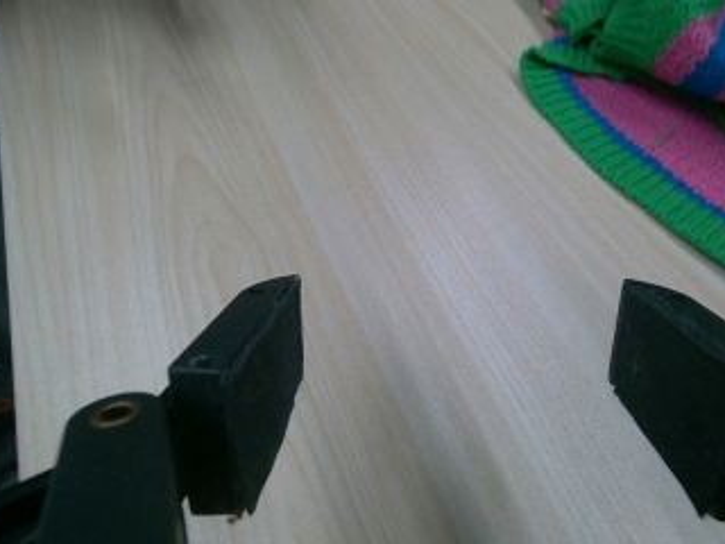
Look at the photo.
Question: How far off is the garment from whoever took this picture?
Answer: 19.3 centimetres

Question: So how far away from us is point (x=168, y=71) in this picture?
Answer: 24.5 centimetres

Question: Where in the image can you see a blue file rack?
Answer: No blue file rack in view

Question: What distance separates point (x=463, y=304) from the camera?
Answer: 16.8 centimetres

